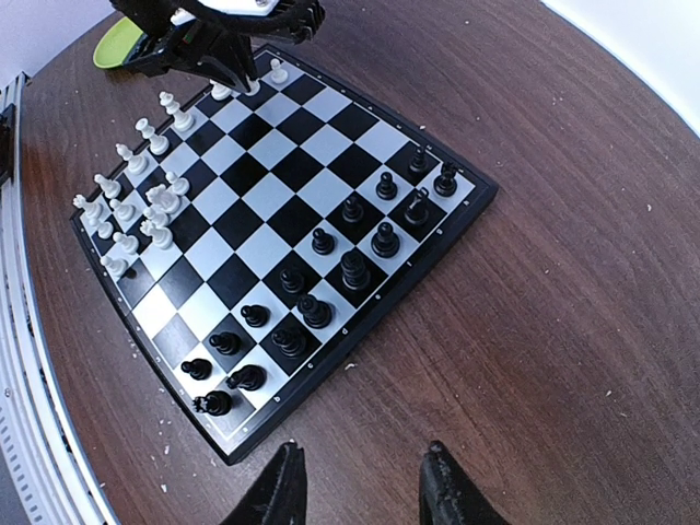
Measure how far the spot at pixel (487, 101) and the spot at pixel (633, 159) are from each other.
[a] 0.16 metres
[b] 0.09 metres
[c] 0.06 metres
[a] 0.16 metres
Checking: how far is the spot at pixel (168, 376) from my camera right now?
[a] 0.11 metres
[b] 0.35 metres
[c] 0.16 metres
[d] 0.24 metres
[d] 0.24 metres
Estimate the distance between the camera and the spot at pixel (580, 421).
[a] 0.12 metres
[b] 0.41 metres
[c] 0.77 metres
[d] 0.22 metres
[d] 0.22 metres
Determine the distance from the spot at pixel (168, 376) to the spot at pixel (135, 502).
[a] 0.12 metres
[b] 0.08 metres
[a] 0.12 metres
Do you think the spot at pixel (487, 101) or the spot at pixel (135, 502) is closer to the camera?
[a] the spot at pixel (135, 502)
[b] the spot at pixel (487, 101)
[a] the spot at pixel (135, 502)
Tell me how far into the scene the spot at pixel (207, 462) sits, measured from the camera.
[a] 0.23 metres
[b] 0.13 metres
[c] 0.07 metres
[d] 0.04 metres
[a] 0.23 metres
How far is the spot at pixel (306, 245) to the spot at pixel (580, 421)?
[a] 1.03 metres
[b] 2.13 metres
[c] 0.24 metres
[d] 0.49 metres
[c] 0.24 metres
